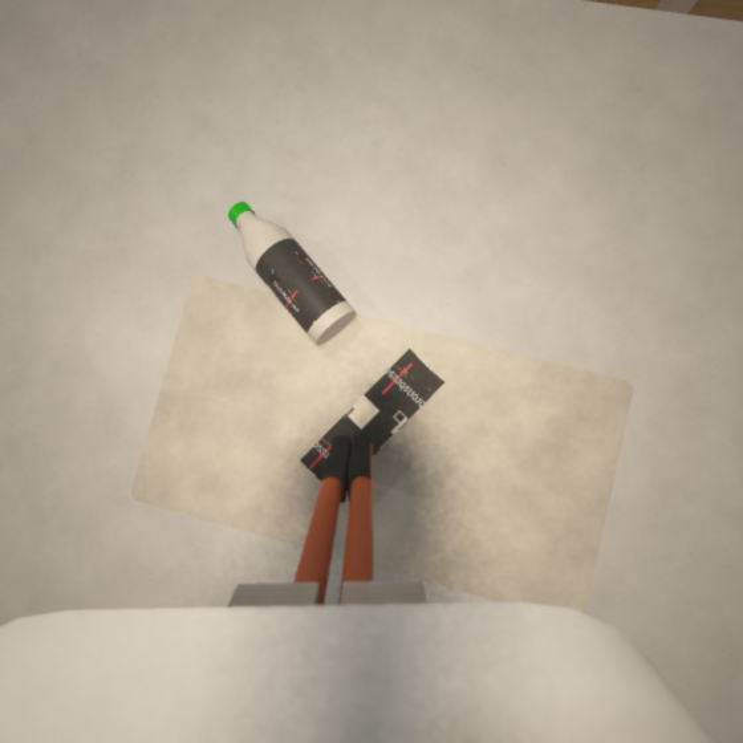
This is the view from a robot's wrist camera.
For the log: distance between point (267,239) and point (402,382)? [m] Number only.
0.227
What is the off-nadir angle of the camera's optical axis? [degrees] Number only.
4
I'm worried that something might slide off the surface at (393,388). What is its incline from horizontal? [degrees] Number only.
0
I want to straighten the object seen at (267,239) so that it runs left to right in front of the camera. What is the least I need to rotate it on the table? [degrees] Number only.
50
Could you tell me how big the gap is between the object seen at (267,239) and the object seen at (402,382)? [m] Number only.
0.079
